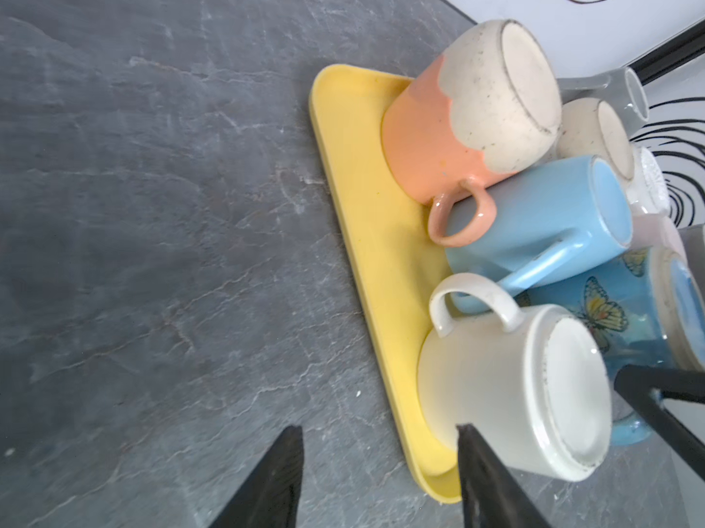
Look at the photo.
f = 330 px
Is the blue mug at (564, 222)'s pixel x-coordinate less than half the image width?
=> no
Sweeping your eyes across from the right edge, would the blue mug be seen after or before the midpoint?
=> before
